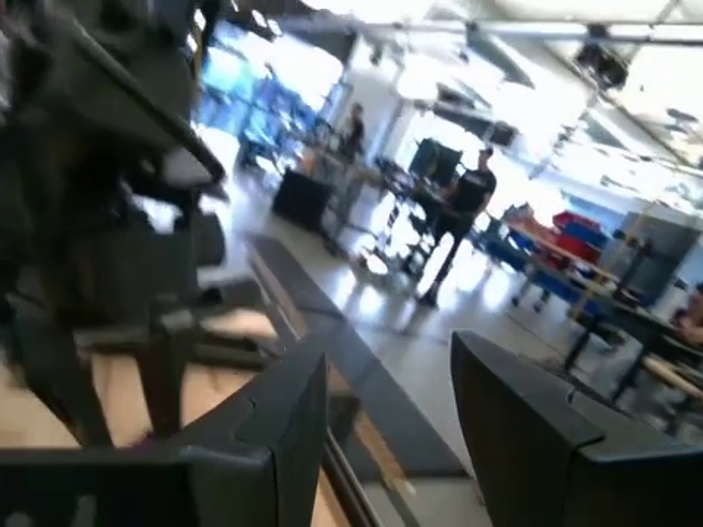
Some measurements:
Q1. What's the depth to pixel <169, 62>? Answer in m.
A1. Roughly 0.235 m.

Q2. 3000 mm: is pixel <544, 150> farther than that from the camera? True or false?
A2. true

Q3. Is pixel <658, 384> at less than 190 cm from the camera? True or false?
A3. false

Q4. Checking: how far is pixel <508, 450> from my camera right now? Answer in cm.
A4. 7.7 cm.

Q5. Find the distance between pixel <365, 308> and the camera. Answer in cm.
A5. Around 384.8 cm.

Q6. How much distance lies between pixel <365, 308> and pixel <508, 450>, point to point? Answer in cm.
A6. I get 378.7 cm.

